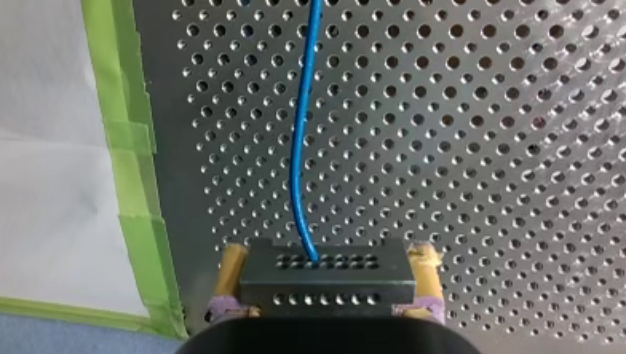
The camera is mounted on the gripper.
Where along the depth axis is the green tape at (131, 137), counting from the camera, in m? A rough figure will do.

Approximately 0.40 metres

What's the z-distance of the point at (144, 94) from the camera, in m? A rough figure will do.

Approximately 0.37 metres

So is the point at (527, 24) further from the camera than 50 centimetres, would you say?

No

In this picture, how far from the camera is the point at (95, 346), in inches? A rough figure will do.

Approximately 22 inches

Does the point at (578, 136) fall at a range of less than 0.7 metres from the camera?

Yes

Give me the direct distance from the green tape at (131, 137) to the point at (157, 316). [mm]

Approximately 203 millimetres

